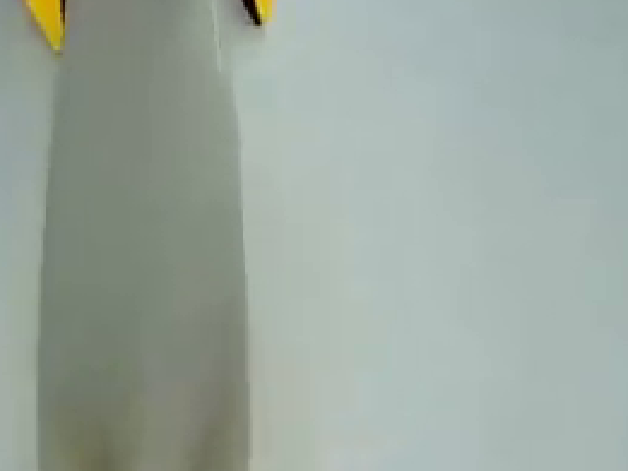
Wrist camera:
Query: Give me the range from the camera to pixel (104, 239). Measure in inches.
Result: Close to 5.2 inches.
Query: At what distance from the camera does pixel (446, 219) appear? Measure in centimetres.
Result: The depth is 19.1 centimetres.
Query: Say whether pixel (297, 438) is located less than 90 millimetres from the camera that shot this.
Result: no
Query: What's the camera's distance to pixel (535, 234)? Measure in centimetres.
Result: The camera is 19.9 centimetres from pixel (535, 234).
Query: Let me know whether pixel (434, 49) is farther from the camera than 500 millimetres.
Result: no
